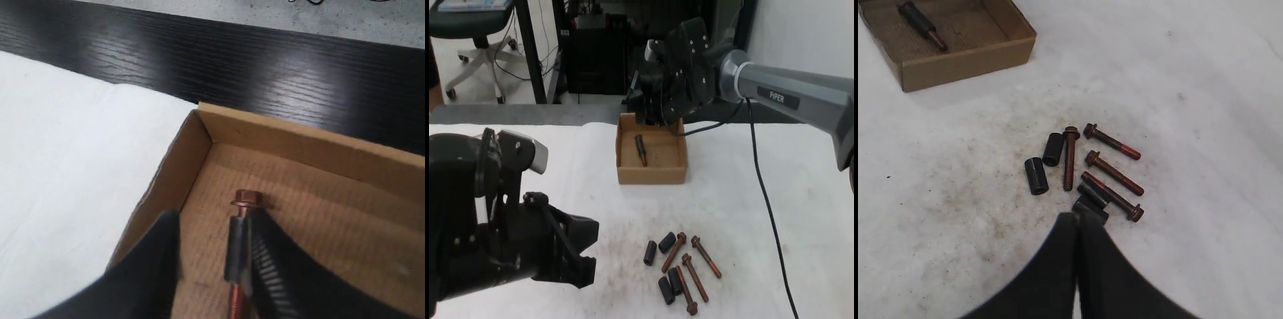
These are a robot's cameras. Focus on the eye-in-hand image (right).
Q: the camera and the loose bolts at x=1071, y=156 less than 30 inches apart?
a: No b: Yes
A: b
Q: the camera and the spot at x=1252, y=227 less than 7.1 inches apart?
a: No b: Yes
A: a
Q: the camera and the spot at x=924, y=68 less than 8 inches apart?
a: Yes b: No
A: b
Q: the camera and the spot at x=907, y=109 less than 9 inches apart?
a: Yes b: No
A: b
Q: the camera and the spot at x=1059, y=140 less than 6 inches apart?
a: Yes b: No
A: b
